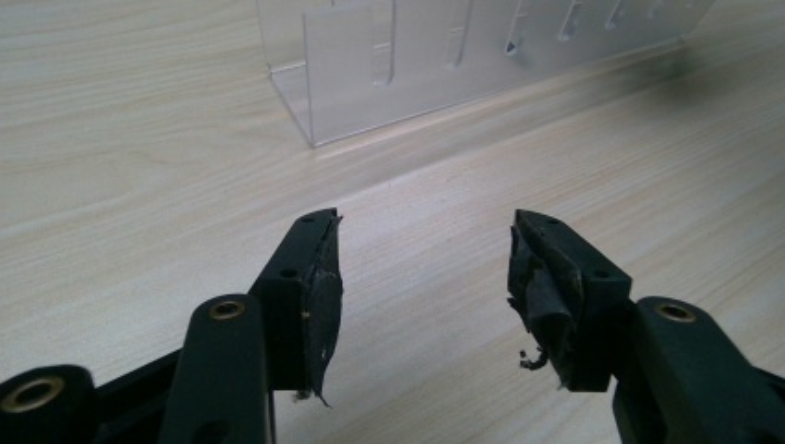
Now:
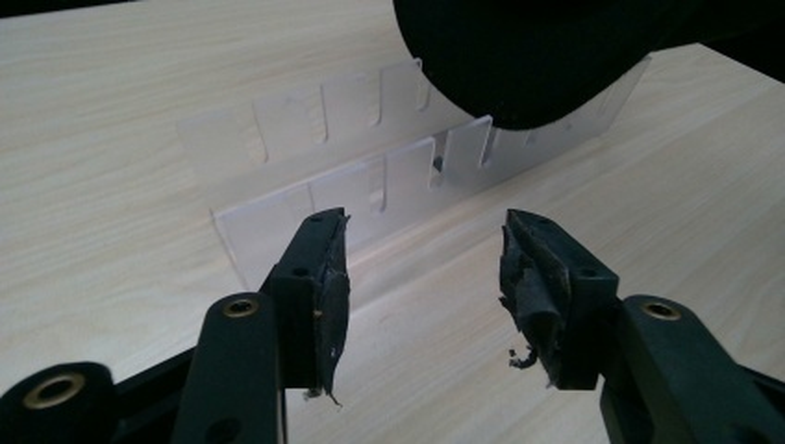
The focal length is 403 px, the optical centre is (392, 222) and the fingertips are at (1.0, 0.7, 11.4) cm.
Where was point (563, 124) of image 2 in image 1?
[650, 9]
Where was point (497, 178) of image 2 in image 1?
[575, 58]
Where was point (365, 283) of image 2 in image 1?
[432, 145]
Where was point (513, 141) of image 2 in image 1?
[597, 17]
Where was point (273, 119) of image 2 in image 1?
out of view
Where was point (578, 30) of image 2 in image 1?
out of view
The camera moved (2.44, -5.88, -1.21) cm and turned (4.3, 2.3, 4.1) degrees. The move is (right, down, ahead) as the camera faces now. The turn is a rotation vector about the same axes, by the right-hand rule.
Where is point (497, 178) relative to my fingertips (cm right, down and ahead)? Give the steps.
Match in image 1: (575, 58)
Lens distortion: small
With the camera's turn undone = (575, 58) rotated by (-4.3, -2.3, -4.1) degrees = (541, 83)
Parallax in y = 83 - 178 = -95 px
Pixels from centre = 83 - 222 = -139 px
Depth = (focal length * move down - pixels from centre * move ahead) / parallax = (403 * (-5.88) - (-139) * (-1.21)) / (-95) = (-2369.64 - 168.19) / (-95) = -2537.83 / (-95) = 26.7 cm
Right of the camera = (x - centre x) * depth / focal length = (497 - 392) * 26.7 / 403 = 7.0 cm
Down from the camera = (y - centre y) * depth / focal length = (178 - 222) * 26.7 / 403 = -2.9 cm
From the fingertips = (right, down, depth) - fingertips = (7.0, -2.9, 26.7) - (1.0, 0.7, 11.4) = (6.0, -3.6, 15.3) cm
Between the fingers? no
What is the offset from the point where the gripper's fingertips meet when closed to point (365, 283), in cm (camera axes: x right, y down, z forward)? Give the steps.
Match in image 1: (432, 145)
Lens distortion: small
With the camera's turn undone = (432, 145) rotated by (-4.3, -2.3, -4.1) degrees = (411, 174)
Parallax in y = 174 - 283 = -109 px
Pixels from centre = 174 - 222 = -48 px
Depth = (focal length * move down - pixels from centre * move ahead) / parallax = (403 * (-5.88) - (-48) * (-1.21)) / (-109) = (-2369.64 - 58.08) / (-109) = -2427.72 / (-109) = 22.3 cm
Right of the camera = (x - centre x) * depth / focal length = (365 - 392) * 22.3 / 403 = -1.5 cm
Down from the camera = (y - centre y) * depth / focal length = (283 - 222) * 22.3 / 403 = 3.4 cm
From the fingertips = (right, down, depth) - fingertips = (-1.5, 3.4, 22.3) - (1.0, 0.7, 11.4) = (-2.5, 2.7, 10.9) cm
Between the fingers? no
